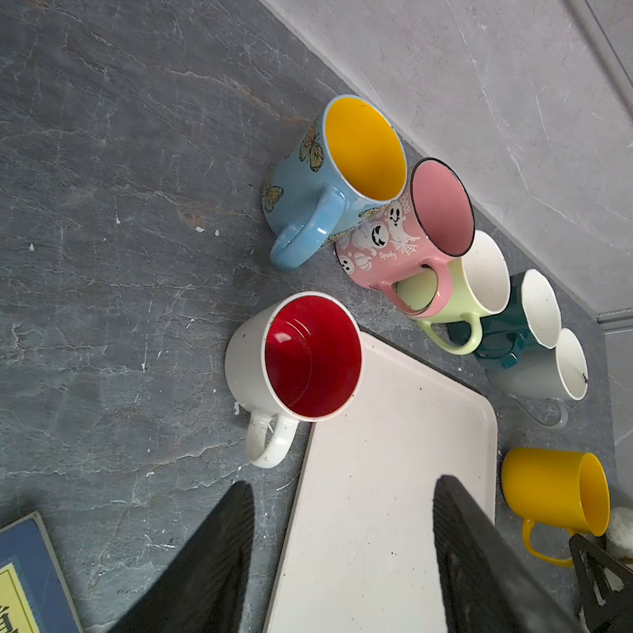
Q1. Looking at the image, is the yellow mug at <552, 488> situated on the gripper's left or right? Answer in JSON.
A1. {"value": "right"}

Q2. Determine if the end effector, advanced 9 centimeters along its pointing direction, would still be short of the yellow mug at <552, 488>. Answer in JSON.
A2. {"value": true}

